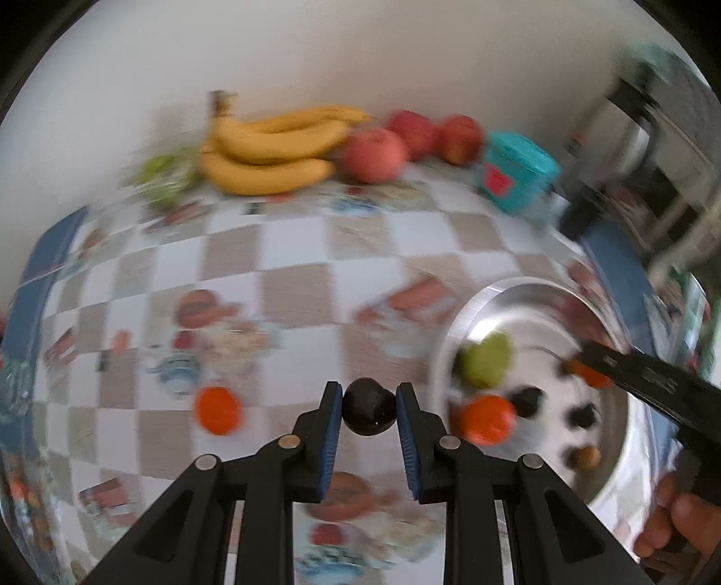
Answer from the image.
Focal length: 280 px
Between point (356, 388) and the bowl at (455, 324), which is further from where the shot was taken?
The bowl at (455, 324).
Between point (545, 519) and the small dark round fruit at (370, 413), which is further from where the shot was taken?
The small dark round fruit at (370, 413).
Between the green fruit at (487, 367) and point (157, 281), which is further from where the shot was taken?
Point (157, 281).
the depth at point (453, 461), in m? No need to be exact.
0.07 metres.
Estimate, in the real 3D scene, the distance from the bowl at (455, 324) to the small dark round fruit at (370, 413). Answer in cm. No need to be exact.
12 centimetres.
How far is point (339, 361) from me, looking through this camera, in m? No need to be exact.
0.22 metres.
